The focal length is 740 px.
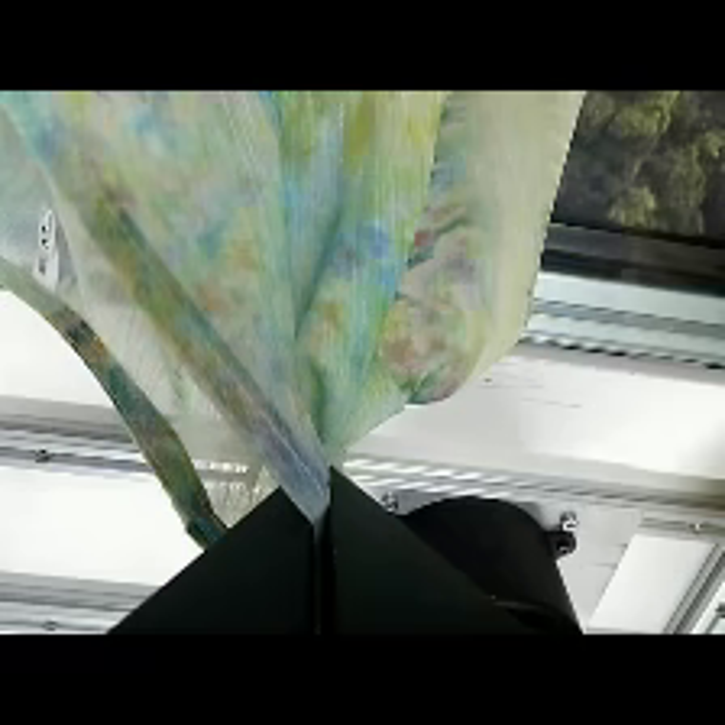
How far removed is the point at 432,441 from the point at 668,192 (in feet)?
0.548

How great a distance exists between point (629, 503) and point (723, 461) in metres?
0.055

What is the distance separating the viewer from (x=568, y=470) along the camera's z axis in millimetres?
418

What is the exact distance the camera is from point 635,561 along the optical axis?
46.0 cm

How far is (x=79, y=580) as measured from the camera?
1.540 ft

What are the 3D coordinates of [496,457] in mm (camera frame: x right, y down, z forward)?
(101, 31, 413)

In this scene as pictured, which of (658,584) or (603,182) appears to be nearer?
(603,182)

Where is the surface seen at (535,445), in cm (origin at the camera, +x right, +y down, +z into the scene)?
(12.2, 2.4, 40.8)

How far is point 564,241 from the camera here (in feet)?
1.145

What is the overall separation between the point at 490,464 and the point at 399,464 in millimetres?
51

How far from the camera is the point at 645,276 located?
0.358 meters

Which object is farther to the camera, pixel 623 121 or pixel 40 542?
pixel 40 542

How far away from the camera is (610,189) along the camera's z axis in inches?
13.20

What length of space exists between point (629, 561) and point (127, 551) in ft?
1.015

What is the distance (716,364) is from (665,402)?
0.031 m

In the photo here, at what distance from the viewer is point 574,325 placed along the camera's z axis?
37.0 cm

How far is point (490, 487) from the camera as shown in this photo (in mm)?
424

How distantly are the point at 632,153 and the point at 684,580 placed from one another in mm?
279

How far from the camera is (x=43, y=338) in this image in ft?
1.232

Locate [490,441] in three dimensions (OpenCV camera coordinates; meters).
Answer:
(0.096, 0.022, 0.407)

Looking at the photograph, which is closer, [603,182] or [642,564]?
[603,182]
